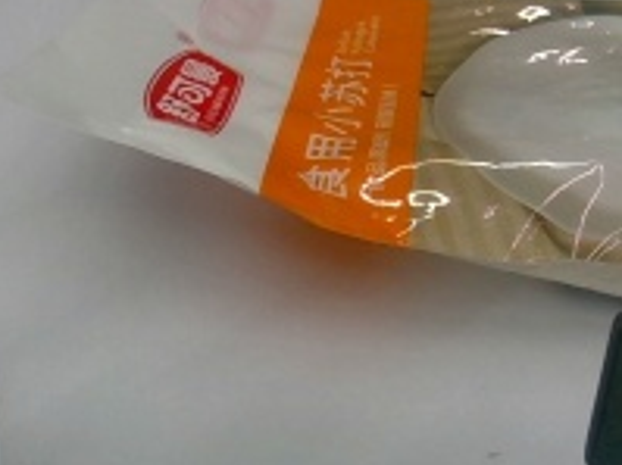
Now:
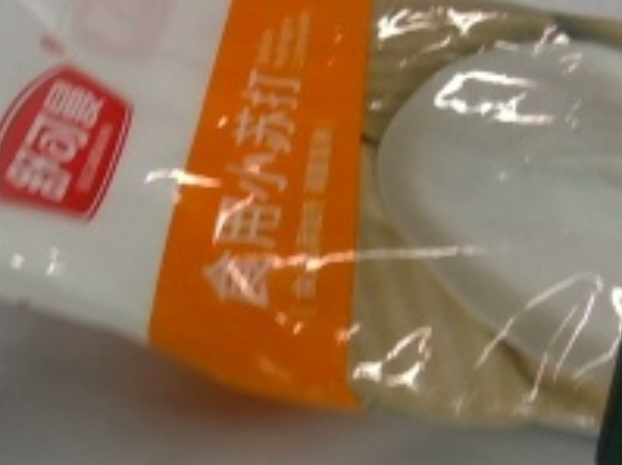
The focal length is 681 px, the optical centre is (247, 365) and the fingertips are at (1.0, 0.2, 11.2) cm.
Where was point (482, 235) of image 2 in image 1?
[518, 144]
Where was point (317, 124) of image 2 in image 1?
[385, 87]
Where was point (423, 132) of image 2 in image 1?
[471, 84]
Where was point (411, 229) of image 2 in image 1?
[459, 143]
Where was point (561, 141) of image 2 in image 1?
[585, 82]
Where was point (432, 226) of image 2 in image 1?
[477, 140]
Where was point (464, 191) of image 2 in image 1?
[503, 119]
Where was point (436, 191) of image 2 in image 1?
[480, 120]
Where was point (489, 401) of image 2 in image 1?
[526, 256]
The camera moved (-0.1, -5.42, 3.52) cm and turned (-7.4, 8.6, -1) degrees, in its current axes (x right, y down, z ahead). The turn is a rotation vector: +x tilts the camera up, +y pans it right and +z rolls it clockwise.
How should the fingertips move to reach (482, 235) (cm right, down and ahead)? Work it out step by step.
Same point in image 1: (518, 144)
Lens distortion: small
Without the rotation = (518, 144) rotated by (7.4, -8.6, 1) degrees = (420, 59)
Shift in y = 59 - 235 = -176 px
Pixels from centre = 59 - 365 = -306 px
Depth = (focal length * move down - pixels from centre * move ahead) / shift = (681 * (-5.42) - (-306) * 3.52) / (-176) = (-3691.02 - (-1077.12)) / (-176) = -2613.9 / (-176) = 14.9 cm
Right of the camera = (x - centre x) * depth / focal length = (482 - 247) * 14.9 / 681 = 5.1 cm
Down from the camera = (y - centre y) * depth / focal length = (235 - 365) * 14.9 / 681 = -2.8 cm
From the fingertips = (right, down, depth) - fingertips = (5.1, -2.8, 14.9) - (1.0, 0.2, 11.2) = (4.1, -3.0, 3.7) cm
Would the fingertips close on that exact spot? no
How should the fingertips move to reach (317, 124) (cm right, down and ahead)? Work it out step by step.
Same point in image 1: (385, 87)
Lens distortion: small
Without the rotation = (385, 87) rotated by (7.4, -8.6, 1) degrees = (292, -13)
Shift in y = -13 - 124 = -137 px
Pixels from centre = -13 - 365 = -378 px
Depth = (focal length * move down - pixels from centre * move ahead) / shift = (681 * (-5.42) - (-378) * 3.52) / (-137) = (-3691.02 - (-1330.56)) / (-137) = -2360.46 / (-137) = 17.2 cm
Right of the camera = (x - centre x) * depth / focal length = (317 - 247) * 17.2 / 681 = 1.8 cm
Down from the camera = (y - centre y) * depth / focal length = (124 - 365) * 17.2 / 681 = -6.1 cm
From the fingertips = (right, down, depth) - fingertips = (1.8, -6.1, 17.2) - (1.0, 0.2, 11.2) = (0.8, -6.3, 6.0) cm
Would the fingertips close on that exact spot? no
